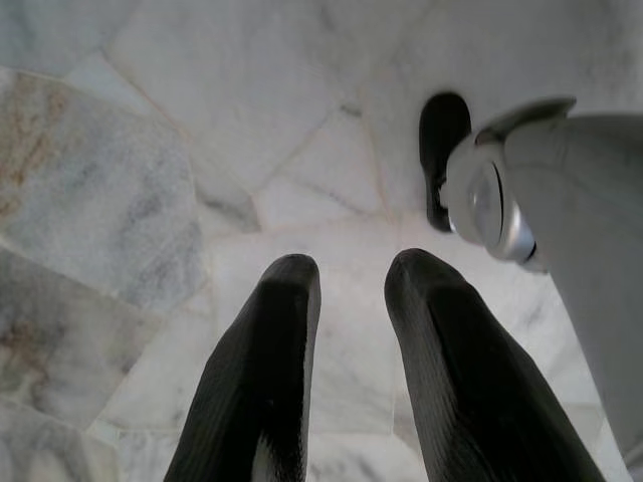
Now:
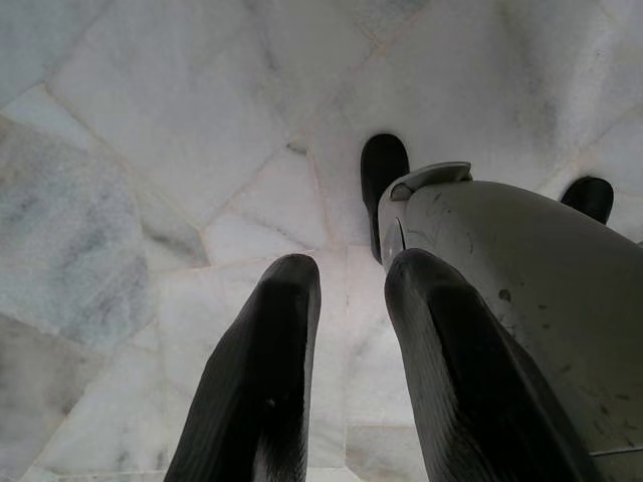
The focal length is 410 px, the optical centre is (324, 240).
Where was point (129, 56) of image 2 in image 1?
[183, 19]
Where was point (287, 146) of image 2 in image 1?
[342, 108]
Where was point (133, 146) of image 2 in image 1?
[187, 111]
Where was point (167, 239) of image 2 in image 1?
[220, 205]
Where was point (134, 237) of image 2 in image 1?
[188, 203]
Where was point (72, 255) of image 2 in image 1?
[130, 220]
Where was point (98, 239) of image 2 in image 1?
[154, 205]
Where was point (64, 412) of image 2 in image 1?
[124, 371]
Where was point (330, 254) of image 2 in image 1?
[383, 220]
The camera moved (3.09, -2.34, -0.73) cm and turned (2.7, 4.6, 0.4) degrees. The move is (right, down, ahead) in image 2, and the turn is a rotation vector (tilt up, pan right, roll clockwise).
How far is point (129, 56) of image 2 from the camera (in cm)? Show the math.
In image 1: (183, 19)
Lens distortion: small
Without the rotation = (183, 19) rotated by (-2.7, -4.6, -0.4) degrees = (148, 38)
Parallax in x = 148 - 129 = 19 px
Pixels from centre = 148 - 324 = -176 px
Depth = (focal length * move right - pixels from centre * move ahead) / parallax = (410 * 3.09 - (-176) * (-0.73)) / 19 = (1266.9 - 128.48) / 19 = 1138.42 / 19 = 59.9 cm
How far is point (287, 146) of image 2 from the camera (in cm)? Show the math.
In image 1: (342, 108)
Lens distortion: small
Without the rotation = (342, 108) rotated by (-2.7, -4.6, -0.4) degrees = (308, 129)
Parallax in x = 308 - 287 = 21 px
Pixels from centre = 308 - 324 = -16 px
Depth = (focal length * move right - pixels from centre * move ahead) / parallax = (410 * 3.09 - (-16) * (-0.73)) / 21 = (1266.9 - 11.68) / 21 = 1255.22 / 21 = 59.8 cm
